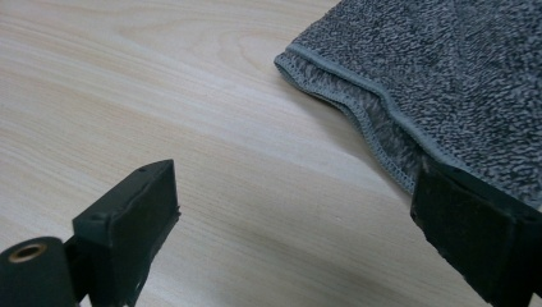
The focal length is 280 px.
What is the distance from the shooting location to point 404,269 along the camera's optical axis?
12.0 cm

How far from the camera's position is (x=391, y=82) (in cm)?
13.7

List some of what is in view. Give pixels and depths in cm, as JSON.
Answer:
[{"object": "grey fleece cloth", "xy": [446, 82], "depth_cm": 13.2}]

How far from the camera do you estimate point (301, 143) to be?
148 mm

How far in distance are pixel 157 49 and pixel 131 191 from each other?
0.14 m

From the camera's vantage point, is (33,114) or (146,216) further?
(33,114)

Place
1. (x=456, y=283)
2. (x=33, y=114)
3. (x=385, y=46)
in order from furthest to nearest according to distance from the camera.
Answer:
(x=33, y=114)
(x=385, y=46)
(x=456, y=283)

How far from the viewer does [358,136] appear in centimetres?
14.7

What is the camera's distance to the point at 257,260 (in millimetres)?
127

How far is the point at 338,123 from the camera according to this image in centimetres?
15.1

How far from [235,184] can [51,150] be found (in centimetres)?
11.3

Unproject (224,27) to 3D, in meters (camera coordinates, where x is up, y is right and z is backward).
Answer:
(0.085, -0.031, -0.187)

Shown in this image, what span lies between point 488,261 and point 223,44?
0.565ft

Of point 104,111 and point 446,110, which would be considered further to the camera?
point 104,111

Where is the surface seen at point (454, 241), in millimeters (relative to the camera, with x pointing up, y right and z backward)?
(-23, 49, -74)

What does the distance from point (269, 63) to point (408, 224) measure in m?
0.12

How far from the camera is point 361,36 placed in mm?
151

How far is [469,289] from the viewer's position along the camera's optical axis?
0.12m
